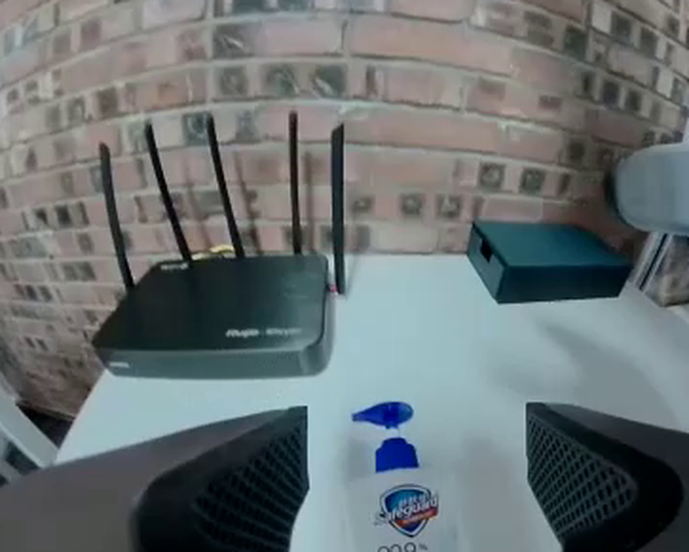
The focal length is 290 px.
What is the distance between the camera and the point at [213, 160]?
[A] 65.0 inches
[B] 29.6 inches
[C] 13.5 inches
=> C
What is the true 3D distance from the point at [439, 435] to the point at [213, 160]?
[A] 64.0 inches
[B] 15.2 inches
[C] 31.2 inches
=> B
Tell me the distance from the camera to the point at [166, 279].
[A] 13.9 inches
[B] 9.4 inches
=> A
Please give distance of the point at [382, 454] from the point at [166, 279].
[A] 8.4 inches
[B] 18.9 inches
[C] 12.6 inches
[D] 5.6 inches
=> C
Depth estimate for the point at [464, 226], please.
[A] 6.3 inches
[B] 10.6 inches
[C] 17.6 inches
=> C
